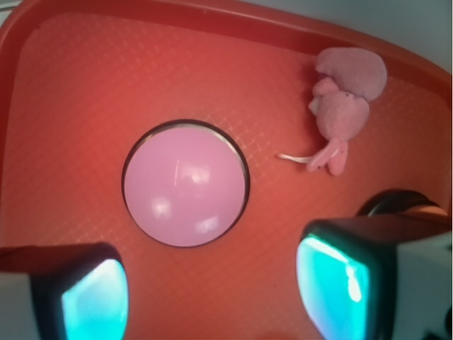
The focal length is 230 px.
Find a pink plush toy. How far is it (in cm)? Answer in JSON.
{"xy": [352, 72], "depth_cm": 14.0}
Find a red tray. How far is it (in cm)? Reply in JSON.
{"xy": [96, 71], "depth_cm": 16.1}
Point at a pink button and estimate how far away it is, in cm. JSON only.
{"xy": [186, 178], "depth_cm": 13.5}
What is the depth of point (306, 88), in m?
0.171
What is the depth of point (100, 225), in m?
0.166
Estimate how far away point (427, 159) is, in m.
0.183
